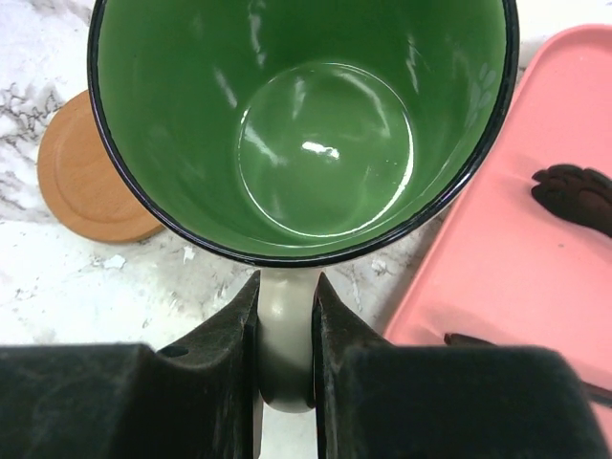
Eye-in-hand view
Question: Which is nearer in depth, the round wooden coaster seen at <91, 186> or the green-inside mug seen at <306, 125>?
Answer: the green-inside mug

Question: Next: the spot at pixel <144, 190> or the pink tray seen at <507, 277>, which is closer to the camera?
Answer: the spot at pixel <144, 190>

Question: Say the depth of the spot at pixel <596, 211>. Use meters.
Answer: around 0.174 m

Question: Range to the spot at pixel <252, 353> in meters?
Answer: around 0.088 m

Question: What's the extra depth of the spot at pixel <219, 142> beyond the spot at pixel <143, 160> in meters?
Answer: around 0.041 m

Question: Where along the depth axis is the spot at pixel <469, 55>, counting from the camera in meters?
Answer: around 0.102 m

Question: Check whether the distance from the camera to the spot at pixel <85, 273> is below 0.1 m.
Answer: no

